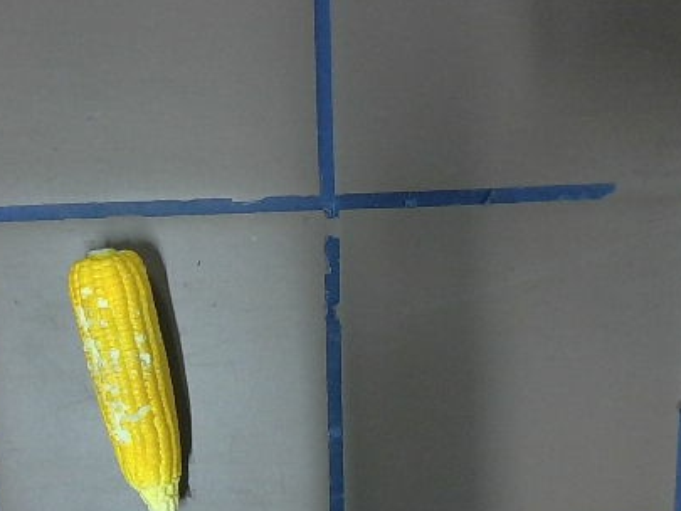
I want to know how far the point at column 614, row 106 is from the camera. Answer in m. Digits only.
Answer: 0.515
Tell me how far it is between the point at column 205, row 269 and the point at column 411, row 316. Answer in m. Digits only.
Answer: 0.138
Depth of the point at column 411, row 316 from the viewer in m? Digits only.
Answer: 0.518
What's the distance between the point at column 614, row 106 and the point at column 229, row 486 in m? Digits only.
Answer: 0.352
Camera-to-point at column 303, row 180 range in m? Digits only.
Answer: 0.503
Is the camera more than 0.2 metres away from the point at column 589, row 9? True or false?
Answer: True
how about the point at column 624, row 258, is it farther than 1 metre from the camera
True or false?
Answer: False
